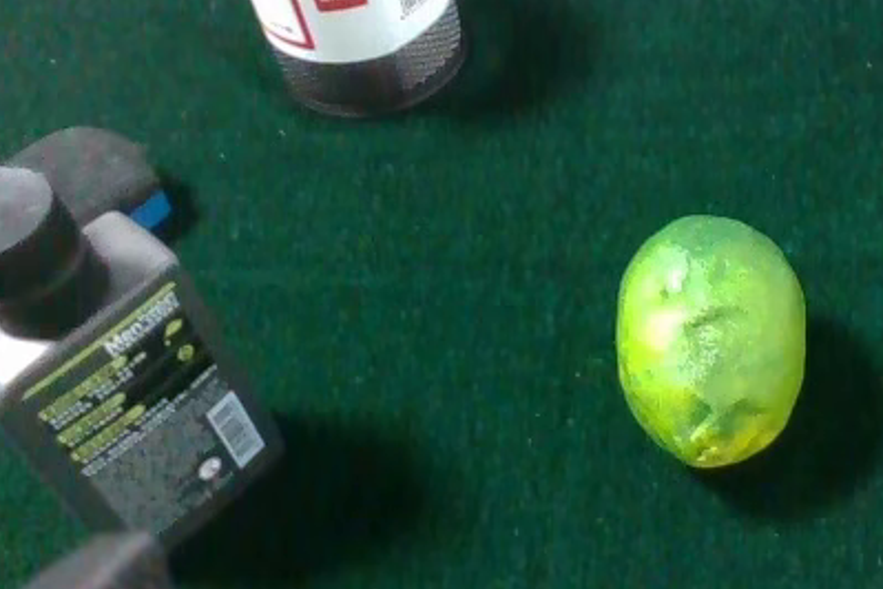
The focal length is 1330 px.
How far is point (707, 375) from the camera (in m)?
0.391
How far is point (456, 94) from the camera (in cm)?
56.3
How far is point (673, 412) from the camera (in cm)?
39.4
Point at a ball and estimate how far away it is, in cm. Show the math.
Location: (709, 297)
Endpoints: (710, 215), (710, 466)
Size in pixels = 466 - 215 = 251 px
True size: about 8.0 cm
Depth = focal length * true size / size in pixels = 1330 * 8.0 / 251 = 42.4 cm
